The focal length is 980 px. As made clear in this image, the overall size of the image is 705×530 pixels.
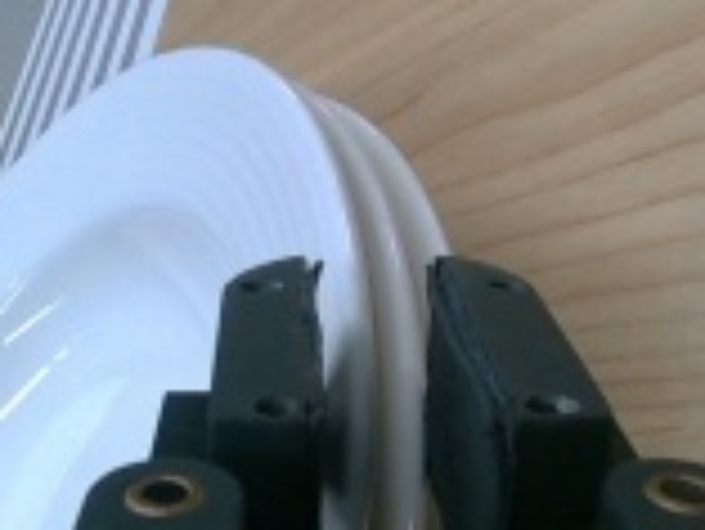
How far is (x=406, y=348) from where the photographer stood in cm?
10.6

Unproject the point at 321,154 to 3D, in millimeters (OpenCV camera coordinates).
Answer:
(-5, -15, 136)

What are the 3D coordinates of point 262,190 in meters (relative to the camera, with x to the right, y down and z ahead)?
(-0.016, -0.013, 0.168)

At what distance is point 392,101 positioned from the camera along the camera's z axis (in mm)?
225

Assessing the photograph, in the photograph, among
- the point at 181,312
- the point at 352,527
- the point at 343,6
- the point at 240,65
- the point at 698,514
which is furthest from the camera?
the point at 343,6

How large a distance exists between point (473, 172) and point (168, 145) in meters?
0.060

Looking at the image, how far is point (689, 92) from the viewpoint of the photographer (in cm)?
16.2

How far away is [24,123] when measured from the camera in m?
0.448

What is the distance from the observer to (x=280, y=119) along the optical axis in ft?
0.518

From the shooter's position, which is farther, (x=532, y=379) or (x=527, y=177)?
(x=527, y=177)

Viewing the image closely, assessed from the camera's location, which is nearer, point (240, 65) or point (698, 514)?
point (698, 514)

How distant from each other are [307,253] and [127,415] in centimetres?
8.9

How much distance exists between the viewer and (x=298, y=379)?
81 millimetres

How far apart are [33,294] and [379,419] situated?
0.481 feet

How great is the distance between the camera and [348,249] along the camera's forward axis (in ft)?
0.378

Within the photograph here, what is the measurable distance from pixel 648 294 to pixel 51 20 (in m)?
0.414

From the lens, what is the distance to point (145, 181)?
7.74 inches

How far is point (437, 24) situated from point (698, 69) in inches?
2.98

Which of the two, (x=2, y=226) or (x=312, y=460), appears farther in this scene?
(x=2, y=226)

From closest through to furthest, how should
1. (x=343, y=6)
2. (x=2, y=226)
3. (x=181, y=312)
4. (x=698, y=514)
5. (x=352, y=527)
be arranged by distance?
(x=698, y=514) → (x=352, y=527) → (x=181, y=312) → (x=2, y=226) → (x=343, y=6)

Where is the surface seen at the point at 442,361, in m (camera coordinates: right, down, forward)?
(0.008, 0.009, 0.091)

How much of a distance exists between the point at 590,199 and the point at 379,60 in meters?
0.086

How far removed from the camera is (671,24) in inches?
6.77
